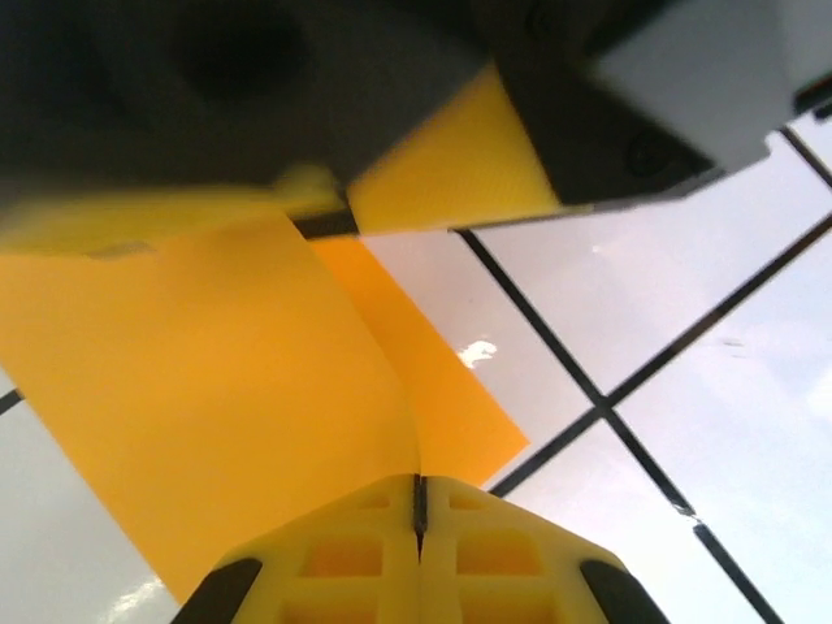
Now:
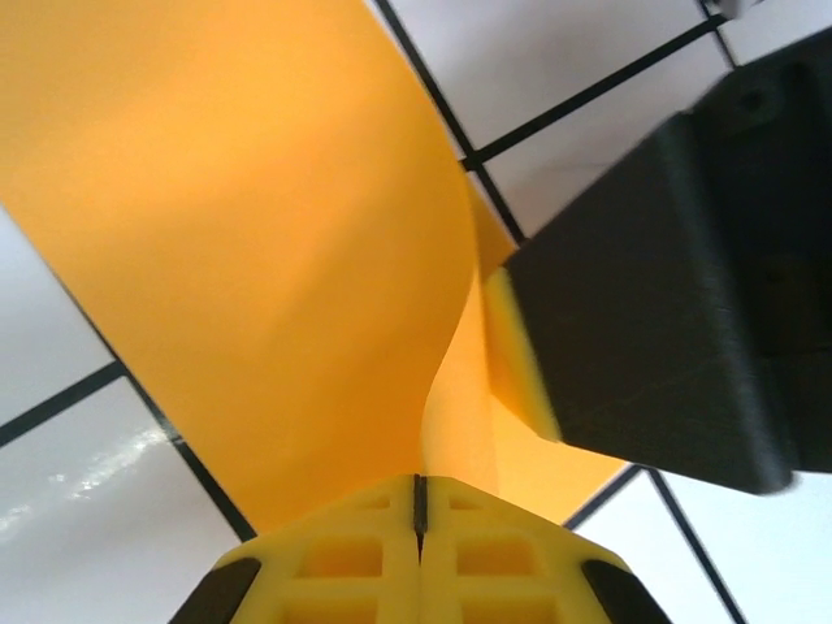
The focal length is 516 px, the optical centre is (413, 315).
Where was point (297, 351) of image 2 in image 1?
[236, 318]
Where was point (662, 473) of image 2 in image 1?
[626, 422]
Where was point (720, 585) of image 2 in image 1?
[718, 548]
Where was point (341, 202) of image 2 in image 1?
hidden
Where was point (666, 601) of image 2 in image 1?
[646, 563]
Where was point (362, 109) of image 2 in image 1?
hidden
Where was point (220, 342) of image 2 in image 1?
[173, 315]
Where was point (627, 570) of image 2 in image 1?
on the gripper
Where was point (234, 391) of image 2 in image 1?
[185, 355]
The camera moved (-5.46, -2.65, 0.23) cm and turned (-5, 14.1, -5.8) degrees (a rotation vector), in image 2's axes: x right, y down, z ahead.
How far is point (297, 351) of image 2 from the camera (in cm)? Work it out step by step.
In image 1: (236, 318)
Lens distortion: small
Without the rotation = (236, 318) rotated by (5, -14.1, 5.8) degrees = (79, 243)
Parallax in x = 79 - 297 = -218 px
Pixels from centre = 79 - 413 = -334 px
Depth = (focal length * move right - pixels from centre * move ahead) / parallax = (516 * (-5.46) - (-334) * 0.23) / (-218) = (-2817.36 - (-76.82)) / (-218) = -2740.54 / (-218) = 12.6 cm
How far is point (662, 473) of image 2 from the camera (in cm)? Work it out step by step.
In image 1: (626, 422)
Lens distortion: small
Without the rotation = (626, 422) rotated by (5, -14.1, 5.8) degrees = (478, 384)
Parallax in x = 478 - 662 = -184 px
Pixels from centre = 478 - 413 = 65 px
Depth = (focal length * move right - pixels from centre * move ahead) / parallax = (516 * (-5.46) - 65 * 0.23) / (-184) = (-2817.36 - 14.95) / (-184) = -2832.31 / (-184) = 15.4 cm
